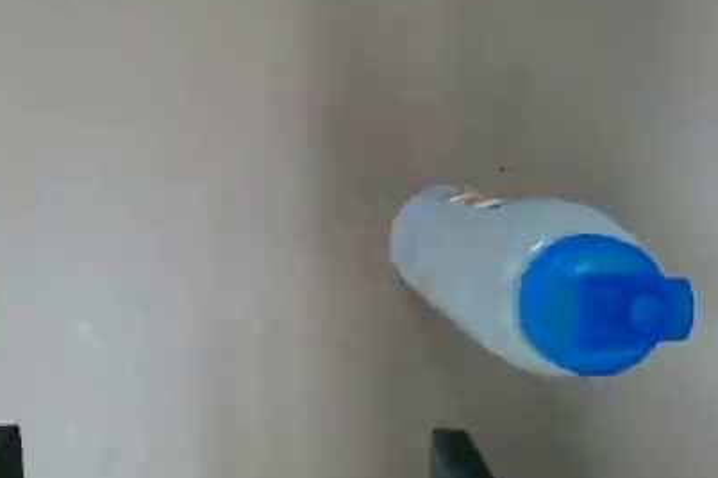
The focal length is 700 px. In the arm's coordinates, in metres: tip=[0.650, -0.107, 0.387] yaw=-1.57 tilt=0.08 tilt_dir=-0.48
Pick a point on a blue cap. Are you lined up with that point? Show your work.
Blue cap: pixel (599, 304)
Where the gripper would land: (246, 253)
Gap right in the picture ≈ 0.153 m
Gap up in the picture ≈ 0.005 m (measured parallel to the ground, though from here the point appears below the landing spot)
Picture right, in the arm's axes = (cos(yaw), sin(yaw)) = (cos(-1.57), sin(-1.57)) = (0.001, -1.000)
Picture up, in the arm's axes = (-sin(yaw), cos(yaw)) = (1.000, 0.001)
Move = gap right × picture right + gap up × picture up = 0.153 × (0.001, -1.000) + 0.005 × (1.000, 0.001) = (0.005, -0.153) m
New position = tip + move = (0.650, -0.107) + (0.005, -0.153) = (0.655, -0.260) m
Length of the move = √(0.005² + (-0.153)²) = 0.153 m
Lined up (within 0.02 m)? 0.153 ≥ 0.02, so no
